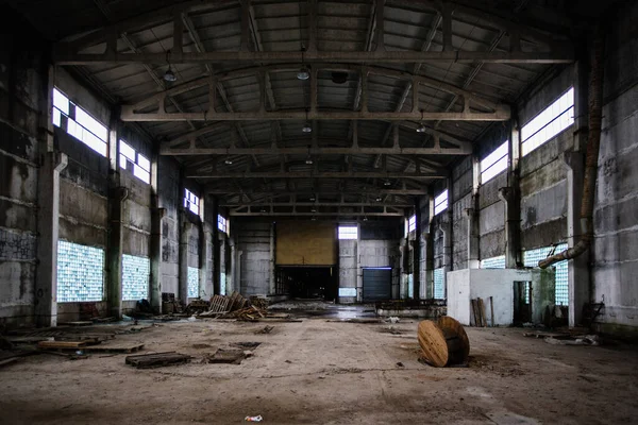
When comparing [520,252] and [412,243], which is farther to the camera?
[412,243]

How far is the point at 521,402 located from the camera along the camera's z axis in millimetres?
6527

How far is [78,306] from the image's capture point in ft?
58.8

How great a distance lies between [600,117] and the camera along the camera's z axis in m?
14.3

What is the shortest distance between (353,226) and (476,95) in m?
25.0

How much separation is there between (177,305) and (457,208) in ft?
51.7

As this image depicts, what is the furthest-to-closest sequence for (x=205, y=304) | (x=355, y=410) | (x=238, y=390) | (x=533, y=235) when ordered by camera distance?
1. (x=205, y=304)
2. (x=533, y=235)
3. (x=238, y=390)
4. (x=355, y=410)

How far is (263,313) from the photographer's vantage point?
78.9ft

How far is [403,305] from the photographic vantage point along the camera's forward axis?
86.4 feet

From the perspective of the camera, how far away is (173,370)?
887 centimetres

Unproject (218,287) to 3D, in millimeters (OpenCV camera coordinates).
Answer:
(-7249, 5408, 37562)

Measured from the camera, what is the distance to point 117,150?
20938mm

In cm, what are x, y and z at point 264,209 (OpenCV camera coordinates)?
(-461, -22, 4381)

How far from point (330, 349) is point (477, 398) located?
223 inches

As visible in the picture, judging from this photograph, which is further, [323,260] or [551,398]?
[323,260]

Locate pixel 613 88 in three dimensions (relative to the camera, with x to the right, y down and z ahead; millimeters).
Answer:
(8038, -3387, 14234)

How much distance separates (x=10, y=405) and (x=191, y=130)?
20.3m

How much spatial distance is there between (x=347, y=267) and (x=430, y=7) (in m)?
30.9

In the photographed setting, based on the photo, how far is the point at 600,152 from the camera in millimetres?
14719

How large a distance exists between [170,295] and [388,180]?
54.7 ft

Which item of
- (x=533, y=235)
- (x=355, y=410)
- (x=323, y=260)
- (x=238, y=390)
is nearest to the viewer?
(x=355, y=410)

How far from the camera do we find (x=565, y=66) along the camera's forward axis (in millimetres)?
16641
